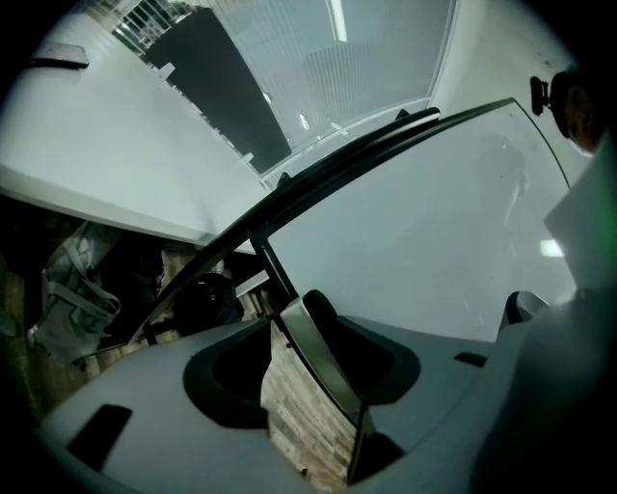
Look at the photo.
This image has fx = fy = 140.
Of the point at (364, 303) and the thin grey strip at (323, 362), the one nearer the lens is the thin grey strip at (323, 362).
Comparing how far the point at (246, 123) and the point at (306, 200) are from the camera, the farther is the point at (246, 123).
The camera sees the point at (402, 178) at a depth of 13.3 centimetres.
Out of the point at (304, 196) and the point at (230, 173), closest to the camera is the point at (304, 196).
Measured from the camera, the point at (424, 177) is 12.8 centimetres away.
